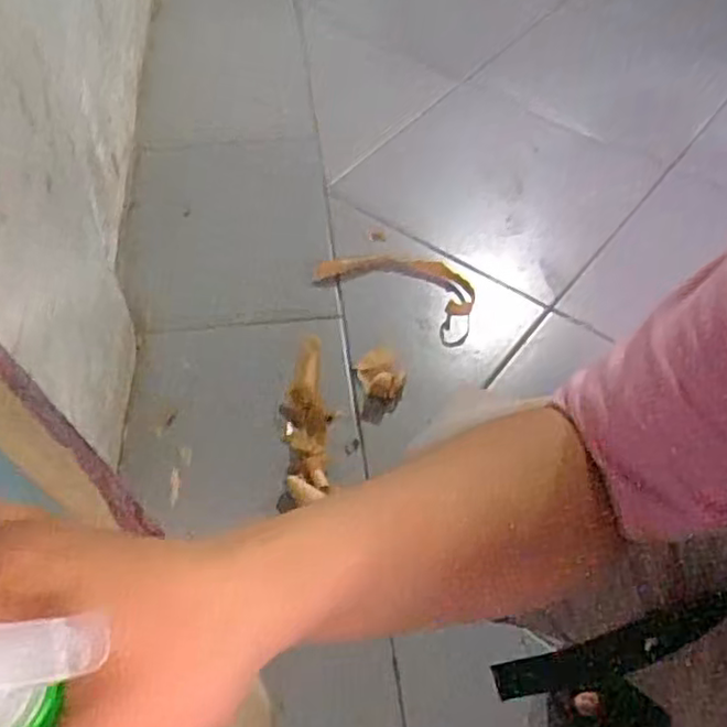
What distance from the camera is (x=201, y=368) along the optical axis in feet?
3.207

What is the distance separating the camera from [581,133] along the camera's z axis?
1.280 metres

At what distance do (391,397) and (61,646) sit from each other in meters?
0.765

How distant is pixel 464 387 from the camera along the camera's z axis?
955 mm

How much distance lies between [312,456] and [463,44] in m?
0.824

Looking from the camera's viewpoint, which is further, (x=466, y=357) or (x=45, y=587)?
(x=466, y=357)

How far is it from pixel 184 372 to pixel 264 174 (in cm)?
41.2

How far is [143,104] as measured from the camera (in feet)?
4.551

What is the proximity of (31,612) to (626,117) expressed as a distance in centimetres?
135.5

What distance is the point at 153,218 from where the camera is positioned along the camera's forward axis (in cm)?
120.2

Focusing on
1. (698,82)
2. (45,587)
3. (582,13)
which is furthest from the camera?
(698,82)

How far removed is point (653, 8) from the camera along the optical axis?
1252mm

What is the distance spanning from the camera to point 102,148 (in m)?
1.091

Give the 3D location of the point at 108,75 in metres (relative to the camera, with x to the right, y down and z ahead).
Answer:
(-0.435, -0.492, 1.274)

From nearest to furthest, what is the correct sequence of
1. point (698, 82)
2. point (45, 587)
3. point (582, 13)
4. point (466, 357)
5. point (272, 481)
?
point (45, 587)
point (272, 481)
point (466, 357)
point (582, 13)
point (698, 82)

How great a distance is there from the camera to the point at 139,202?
1.179 metres

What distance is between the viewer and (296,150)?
1236 mm

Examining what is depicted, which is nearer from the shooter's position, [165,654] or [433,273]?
[165,654]

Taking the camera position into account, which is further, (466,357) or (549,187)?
(549,187)

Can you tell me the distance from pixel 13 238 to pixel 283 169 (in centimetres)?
68.1

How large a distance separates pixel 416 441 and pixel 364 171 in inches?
19.53

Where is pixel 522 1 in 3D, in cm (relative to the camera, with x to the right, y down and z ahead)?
(25.9, -58.8, 121.0)

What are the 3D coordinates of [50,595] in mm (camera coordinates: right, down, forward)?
(-79, 59, 189)
